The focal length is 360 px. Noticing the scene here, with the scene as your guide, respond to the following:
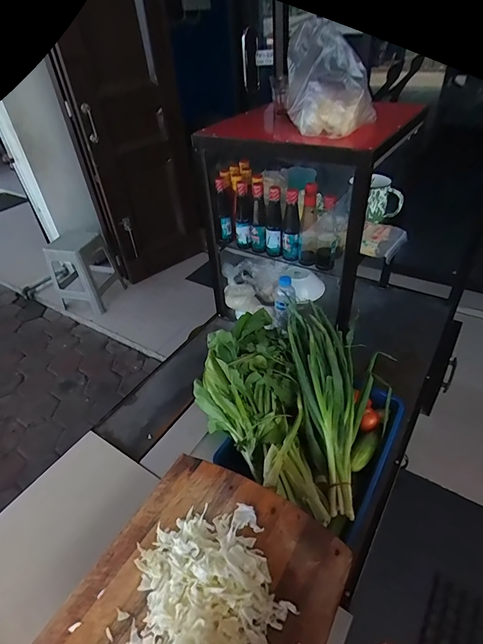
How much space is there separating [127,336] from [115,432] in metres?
1.644

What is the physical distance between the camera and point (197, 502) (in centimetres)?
52.6

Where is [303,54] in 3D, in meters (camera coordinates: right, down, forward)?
(0.109, -0.471, 0.638)

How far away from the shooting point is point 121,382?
212.4 centimetres

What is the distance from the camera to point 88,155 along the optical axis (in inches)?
84.99

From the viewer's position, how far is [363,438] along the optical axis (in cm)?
70.4

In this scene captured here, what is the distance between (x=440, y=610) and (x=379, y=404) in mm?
931

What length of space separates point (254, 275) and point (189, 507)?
27.48 inches

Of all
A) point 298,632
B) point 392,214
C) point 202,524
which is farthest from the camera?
point 392,214

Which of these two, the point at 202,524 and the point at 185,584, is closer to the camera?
the point at 185,584

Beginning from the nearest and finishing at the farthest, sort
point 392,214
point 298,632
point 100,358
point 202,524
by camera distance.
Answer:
point 298,632
point 202,524
point 392,214
point 100,358

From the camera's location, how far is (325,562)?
449 mm

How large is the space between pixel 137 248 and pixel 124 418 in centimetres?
202.9

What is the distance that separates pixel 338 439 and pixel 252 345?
0.789 ft

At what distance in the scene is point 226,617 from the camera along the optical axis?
40.3 centimetres

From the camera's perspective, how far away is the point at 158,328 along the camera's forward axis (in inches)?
92.16

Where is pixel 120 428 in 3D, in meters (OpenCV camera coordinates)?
(-0.266, 0.235, 0.801)

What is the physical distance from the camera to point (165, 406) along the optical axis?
855 mm

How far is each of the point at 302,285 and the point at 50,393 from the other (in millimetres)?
1664

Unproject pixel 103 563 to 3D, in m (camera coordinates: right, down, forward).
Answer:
(-0.177, 0.311, 0.467)

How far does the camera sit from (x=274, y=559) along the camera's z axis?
17.83 inches

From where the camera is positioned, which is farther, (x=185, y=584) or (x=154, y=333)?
(x=154, y=333)

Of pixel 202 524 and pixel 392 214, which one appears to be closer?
pixel 202 524
